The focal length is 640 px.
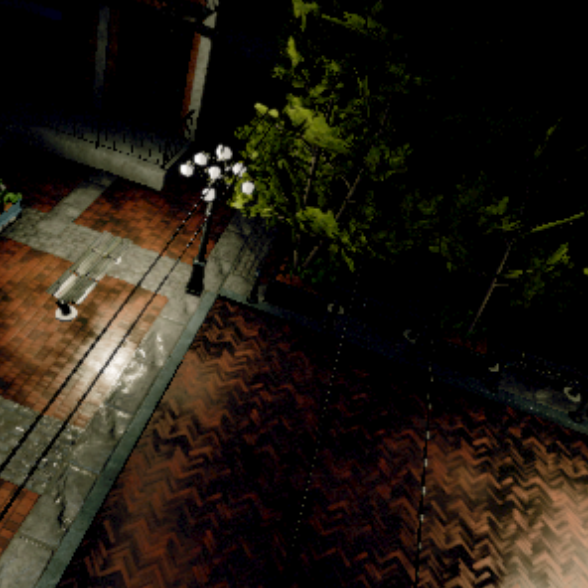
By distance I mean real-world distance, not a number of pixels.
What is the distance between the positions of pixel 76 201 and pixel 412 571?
1094 centimetres

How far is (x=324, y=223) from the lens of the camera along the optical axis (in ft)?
41.9

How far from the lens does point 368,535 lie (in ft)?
36.7

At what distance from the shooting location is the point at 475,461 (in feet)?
42.4

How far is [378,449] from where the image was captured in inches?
493

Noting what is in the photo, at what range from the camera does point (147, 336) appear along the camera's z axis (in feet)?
42.3

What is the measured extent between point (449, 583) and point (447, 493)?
1.62 meters

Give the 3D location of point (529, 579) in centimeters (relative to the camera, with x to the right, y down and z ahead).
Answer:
(380, 452, 1140)

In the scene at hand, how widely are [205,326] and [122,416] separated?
295 centimetres

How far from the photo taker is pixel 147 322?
43.3ft

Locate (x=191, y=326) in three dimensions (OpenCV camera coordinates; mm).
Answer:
(-2177, 569, 13385)

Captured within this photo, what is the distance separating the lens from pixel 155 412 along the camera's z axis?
1182 centimetres

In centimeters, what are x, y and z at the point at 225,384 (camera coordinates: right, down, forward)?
(-138, 164, 1271)

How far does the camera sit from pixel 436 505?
12.0 metres

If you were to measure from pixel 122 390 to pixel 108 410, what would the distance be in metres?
0.50

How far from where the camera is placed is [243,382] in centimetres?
1286
